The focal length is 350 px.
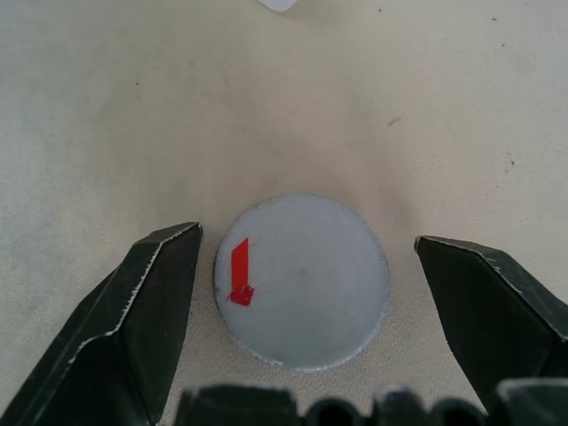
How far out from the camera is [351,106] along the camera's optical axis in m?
0.128

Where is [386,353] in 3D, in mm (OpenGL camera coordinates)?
(30, -41, -99)

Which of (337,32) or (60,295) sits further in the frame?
(337,32)

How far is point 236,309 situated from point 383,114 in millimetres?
87

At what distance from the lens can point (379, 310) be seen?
3.75 inches

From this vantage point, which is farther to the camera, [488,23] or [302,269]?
[488,23]

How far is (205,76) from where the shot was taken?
125 mm

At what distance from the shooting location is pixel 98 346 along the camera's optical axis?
0.181 feet

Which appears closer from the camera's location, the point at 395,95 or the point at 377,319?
the point at 377,319

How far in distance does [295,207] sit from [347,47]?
0.080m

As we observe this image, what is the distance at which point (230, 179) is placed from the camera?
0.116 m

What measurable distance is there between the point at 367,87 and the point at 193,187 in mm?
75

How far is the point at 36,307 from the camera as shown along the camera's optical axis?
3.66 inches

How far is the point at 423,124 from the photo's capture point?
129mm

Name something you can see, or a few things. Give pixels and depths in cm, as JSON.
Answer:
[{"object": "grey lid", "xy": [303, 280], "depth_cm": 8.9}]

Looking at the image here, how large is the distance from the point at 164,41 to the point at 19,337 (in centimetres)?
10.5

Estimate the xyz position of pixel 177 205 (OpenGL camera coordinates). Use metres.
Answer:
(-0.032, 0.002, -0.110)

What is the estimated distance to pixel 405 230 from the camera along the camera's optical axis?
0.116 m
